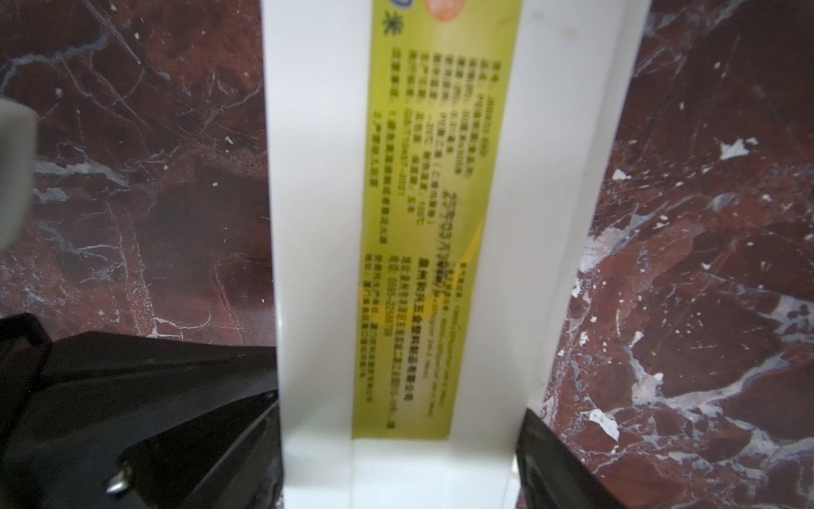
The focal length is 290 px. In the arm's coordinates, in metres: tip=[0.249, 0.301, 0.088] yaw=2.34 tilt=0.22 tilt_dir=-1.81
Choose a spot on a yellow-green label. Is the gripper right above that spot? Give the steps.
Yellow-green label: pixel (442, 43)
Where the gripper would land: (400, 418)
Gap right in the image ~ 0.009 m
Gap up in the image ~ 0.098 m
Image right, in the arm's axes = (cos(yaw), sin(yaw)) = (cos(2.34), sin(2.34)) = (-0.696, 0.718)
Image up, in the arm's axes = (-sin(yaw), cos(yaw)) = (-0.718, -0.696)
Move = gap right * image right + gap up * image up = 0.009 * (-0.696, 0.718) + 0.098 * (-0.718, -0.696) = (-0.077, -0.062) m
Goal = tip + move = (0.249, 0.301) + (-0.077, -0.062) = (0.172, 0.239) m
Length of the move = sqrt((-0.077)**2 + (-0.062)**2) = 0.099 m
Lined up (within 0.02 m)? 0.099 >= 0.02, so no
